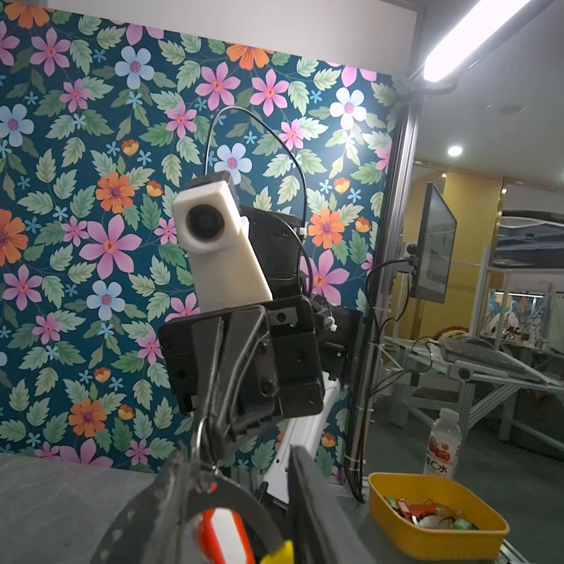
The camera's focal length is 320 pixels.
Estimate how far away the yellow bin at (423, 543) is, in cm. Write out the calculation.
Actual size ≈ 25.8 cm
Edges: (371, 514), (506, 522)
Size in the image = √((506 − 371)² + (522 − 514)²) = 135 px
Distance = focal length × actual size ÷ size in the image = 320 × 25.8 ÷ 135 = 61.2 cm
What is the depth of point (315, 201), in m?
0.755
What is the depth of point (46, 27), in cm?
71.8
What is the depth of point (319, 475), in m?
0.081
